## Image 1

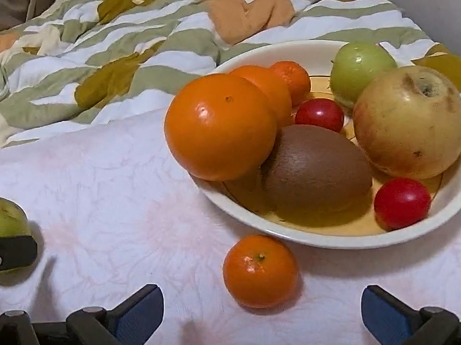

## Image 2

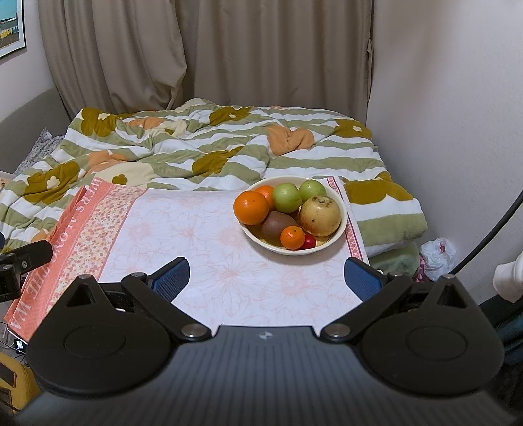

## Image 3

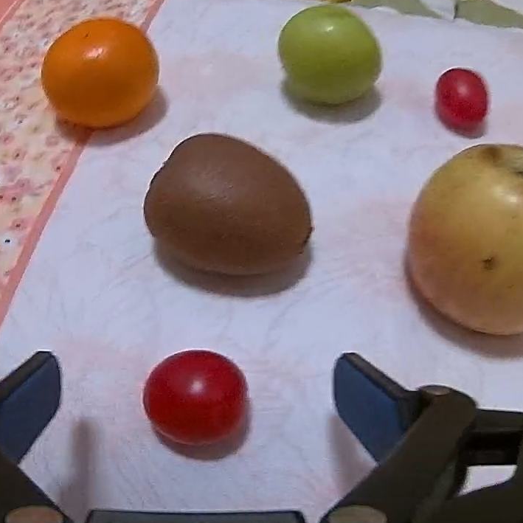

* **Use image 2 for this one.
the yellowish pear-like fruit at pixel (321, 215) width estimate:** 7.2 cm.
